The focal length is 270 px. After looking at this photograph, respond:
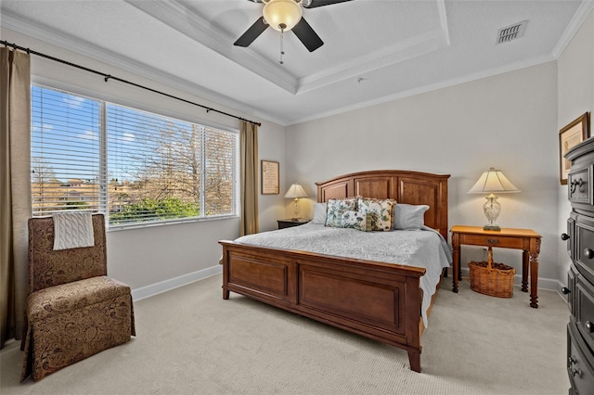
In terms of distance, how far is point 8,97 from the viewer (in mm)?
2174

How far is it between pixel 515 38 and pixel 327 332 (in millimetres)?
3427

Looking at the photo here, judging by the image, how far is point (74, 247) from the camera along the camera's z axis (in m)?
2.30

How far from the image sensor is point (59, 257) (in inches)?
87.6

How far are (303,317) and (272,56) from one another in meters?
2.96

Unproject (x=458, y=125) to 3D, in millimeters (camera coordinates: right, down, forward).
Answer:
(2209, -987, 3646)

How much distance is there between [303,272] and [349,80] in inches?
102

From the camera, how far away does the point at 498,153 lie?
338 centimetres

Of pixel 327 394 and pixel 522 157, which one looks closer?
pixel 327 394

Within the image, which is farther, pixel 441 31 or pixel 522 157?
pixel 522 157

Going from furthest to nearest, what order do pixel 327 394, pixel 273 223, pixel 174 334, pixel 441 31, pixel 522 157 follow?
pixel 273 223 > pixel 522 157 > pixel 441 31 > pixel 174 334 > pixel 327 394

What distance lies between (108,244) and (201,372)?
6.10 ft

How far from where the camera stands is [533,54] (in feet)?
9.93

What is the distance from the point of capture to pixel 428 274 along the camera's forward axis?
82.0 inches

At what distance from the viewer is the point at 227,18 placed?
2.54m

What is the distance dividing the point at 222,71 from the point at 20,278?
9.22ft

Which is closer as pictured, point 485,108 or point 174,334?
point 174,334

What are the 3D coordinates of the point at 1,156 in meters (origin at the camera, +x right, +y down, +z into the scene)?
(-2.37, -0.33, 2.13)

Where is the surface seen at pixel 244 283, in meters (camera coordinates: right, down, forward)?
(-0.57, 0.93, 2.87)

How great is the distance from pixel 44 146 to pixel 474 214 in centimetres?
486

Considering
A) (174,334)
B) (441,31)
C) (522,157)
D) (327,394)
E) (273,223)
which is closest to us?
(327,394)

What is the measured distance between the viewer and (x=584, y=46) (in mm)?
2432

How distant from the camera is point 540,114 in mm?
3145
